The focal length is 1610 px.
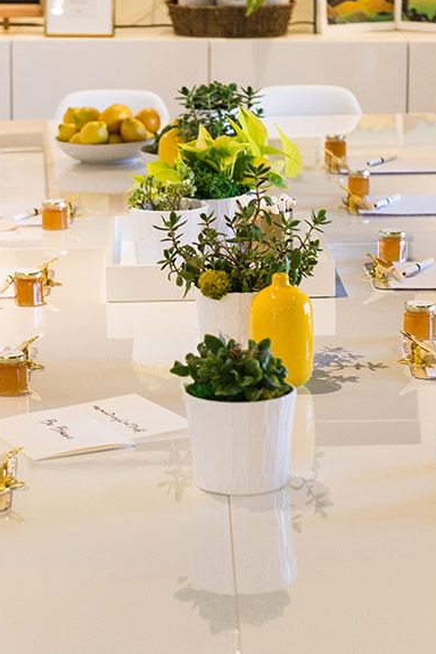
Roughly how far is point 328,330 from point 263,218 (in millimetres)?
221

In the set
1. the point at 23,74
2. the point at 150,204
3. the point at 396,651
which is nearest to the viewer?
the point at 396,651

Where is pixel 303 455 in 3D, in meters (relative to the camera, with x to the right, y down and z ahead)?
(0.10, 0.14, 1.82)

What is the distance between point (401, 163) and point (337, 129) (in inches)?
22.4

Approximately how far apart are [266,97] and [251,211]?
108 inches

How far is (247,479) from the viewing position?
1.68 meters

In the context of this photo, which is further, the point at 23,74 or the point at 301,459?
the point at 23,74

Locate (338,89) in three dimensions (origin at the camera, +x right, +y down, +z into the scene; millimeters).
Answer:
(373, -732, 4950)

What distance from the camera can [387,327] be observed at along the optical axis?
7.85 ft

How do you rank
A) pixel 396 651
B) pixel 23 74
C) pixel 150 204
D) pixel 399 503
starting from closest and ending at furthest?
pixel 396 651, pixel 399 503, pixel 150 204, pixel 23 74

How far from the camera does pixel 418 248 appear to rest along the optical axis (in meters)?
2.96

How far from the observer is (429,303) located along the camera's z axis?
228 centimetres

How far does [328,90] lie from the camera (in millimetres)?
4934

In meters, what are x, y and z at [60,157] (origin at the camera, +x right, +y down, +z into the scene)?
(-0.39, -0.42, 3.98)

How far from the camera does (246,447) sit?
167cm

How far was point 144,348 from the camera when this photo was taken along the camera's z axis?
2.28m

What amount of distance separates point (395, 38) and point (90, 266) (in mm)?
3157

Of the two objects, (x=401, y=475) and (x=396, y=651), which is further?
(x=401, y=475)

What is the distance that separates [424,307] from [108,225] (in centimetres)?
108

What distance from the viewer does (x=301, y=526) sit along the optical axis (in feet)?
5.26

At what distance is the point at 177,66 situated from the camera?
562 centimetres

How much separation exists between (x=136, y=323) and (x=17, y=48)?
337cm

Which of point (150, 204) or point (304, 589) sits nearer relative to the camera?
point (304, 589)
